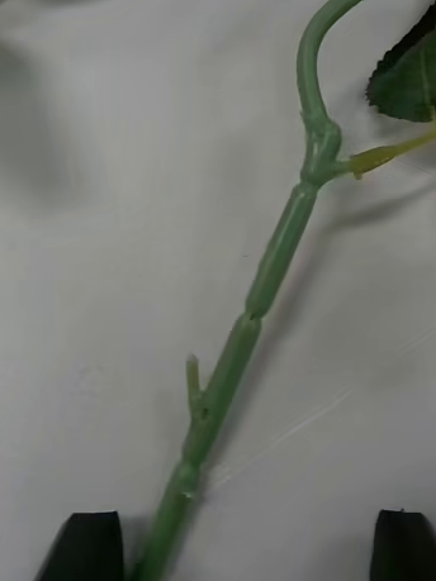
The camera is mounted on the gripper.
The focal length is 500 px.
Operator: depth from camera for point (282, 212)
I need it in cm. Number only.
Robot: 12.4
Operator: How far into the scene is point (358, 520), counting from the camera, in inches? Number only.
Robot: 4.3
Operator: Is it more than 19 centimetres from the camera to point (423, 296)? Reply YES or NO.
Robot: NO.
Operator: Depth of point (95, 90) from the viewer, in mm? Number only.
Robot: 135
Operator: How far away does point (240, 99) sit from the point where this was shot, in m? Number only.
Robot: 0.131
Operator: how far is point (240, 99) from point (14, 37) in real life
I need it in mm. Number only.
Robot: 66
